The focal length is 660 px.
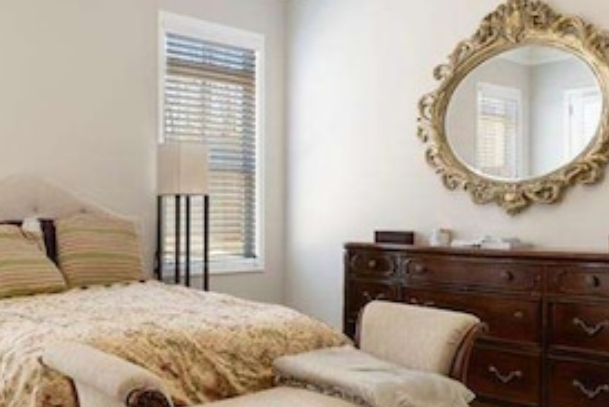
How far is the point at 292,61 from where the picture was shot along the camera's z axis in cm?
530

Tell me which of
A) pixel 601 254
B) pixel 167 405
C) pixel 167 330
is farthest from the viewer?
pixel 601 254

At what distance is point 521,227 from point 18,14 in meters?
3.22

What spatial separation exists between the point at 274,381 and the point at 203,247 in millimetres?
2369

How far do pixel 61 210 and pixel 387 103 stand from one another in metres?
2.29

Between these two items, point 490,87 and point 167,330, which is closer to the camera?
point 167,330

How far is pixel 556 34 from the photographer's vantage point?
376 centimetres

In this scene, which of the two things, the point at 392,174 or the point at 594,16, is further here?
the point at 392,174

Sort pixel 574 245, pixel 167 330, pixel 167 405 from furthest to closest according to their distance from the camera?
pixel 574 245 > pixel 167 330 > pixel 167 405

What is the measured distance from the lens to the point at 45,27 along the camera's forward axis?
3.94m

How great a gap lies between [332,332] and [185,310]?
62cm

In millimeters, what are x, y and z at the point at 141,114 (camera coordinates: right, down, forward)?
(-1133, -606, 4410)

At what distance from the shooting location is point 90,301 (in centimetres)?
297

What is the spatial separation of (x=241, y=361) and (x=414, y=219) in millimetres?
2311

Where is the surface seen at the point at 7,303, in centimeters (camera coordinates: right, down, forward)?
(-139, 47, 292)

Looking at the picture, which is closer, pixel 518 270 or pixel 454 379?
pixel 454 379

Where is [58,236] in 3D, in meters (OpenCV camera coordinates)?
(-1.40, 0.19, 3.59)

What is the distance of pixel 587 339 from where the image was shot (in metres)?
3.20

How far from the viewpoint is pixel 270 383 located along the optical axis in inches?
94.5

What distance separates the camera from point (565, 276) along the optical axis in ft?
10.8

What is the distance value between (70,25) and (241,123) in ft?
5.08

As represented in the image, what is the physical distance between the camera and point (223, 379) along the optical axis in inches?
90.0

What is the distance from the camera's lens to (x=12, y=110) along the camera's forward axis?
3.79 meters
